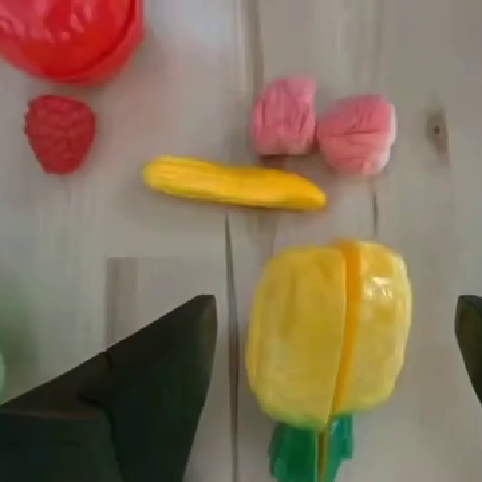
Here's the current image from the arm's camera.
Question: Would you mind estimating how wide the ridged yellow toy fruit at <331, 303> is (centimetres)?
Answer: Roughly 4.6cm.

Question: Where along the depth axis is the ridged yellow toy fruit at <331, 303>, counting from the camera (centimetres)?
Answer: Looks like 12.2cm.

